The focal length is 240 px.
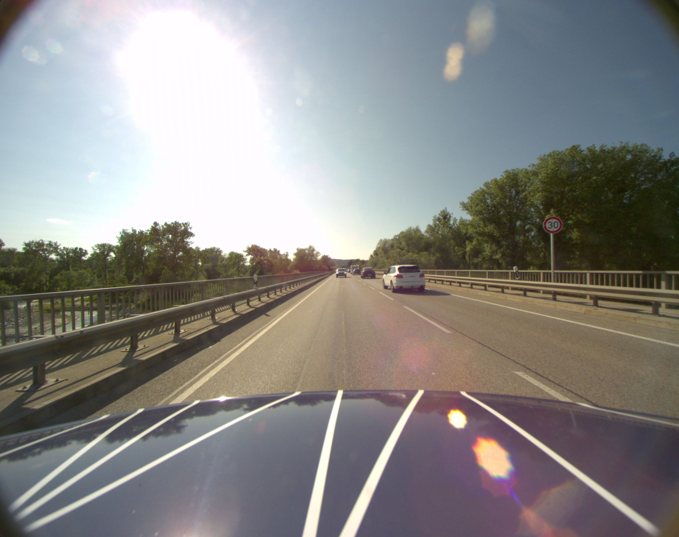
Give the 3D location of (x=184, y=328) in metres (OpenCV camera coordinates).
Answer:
(-4.16, 1.53, 6.35)

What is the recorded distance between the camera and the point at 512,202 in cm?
6449

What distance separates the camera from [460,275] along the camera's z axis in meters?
17.2

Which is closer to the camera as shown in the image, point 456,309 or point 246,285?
point 456,309

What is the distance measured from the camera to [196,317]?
223 inches

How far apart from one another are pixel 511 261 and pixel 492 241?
9.59 meters

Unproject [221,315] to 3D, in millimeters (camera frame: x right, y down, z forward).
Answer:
(-4086, 1505, 8149)

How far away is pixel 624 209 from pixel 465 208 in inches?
1429

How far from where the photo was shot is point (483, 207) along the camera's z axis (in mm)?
64481

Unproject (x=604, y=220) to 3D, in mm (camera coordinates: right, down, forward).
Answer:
(52103, -10053, 47129)

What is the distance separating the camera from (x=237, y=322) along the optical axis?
7275 mm

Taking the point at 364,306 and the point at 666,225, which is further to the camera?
the point at 666,225

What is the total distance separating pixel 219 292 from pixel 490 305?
10848 millimetres

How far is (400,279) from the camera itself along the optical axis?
13.2 metres

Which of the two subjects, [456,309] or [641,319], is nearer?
[641,319]

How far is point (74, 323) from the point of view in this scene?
431 cm

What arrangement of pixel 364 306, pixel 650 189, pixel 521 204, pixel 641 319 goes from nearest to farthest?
1. pixel 641 319
2. pixel 364 306
3. pixel 650 189
4. pixel 521 204

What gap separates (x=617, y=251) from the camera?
55.9 m

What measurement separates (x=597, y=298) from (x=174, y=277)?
9445 centimetres

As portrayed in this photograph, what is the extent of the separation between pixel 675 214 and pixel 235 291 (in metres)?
83.2

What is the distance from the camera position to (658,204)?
44.6 metres

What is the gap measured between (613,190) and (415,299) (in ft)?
243

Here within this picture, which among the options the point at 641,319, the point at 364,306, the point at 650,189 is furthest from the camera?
the point at 650,189
